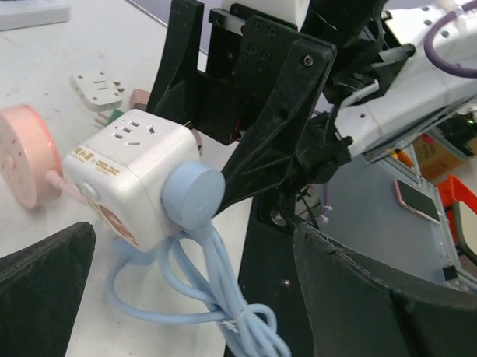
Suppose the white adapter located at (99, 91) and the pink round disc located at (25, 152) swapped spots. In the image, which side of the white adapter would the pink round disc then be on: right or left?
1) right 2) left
1) right
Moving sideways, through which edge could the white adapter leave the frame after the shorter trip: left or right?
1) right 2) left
2) left
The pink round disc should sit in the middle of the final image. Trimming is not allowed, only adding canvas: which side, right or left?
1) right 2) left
2) left
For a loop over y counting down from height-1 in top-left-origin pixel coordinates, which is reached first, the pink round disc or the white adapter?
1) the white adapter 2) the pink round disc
2) the pink round disc
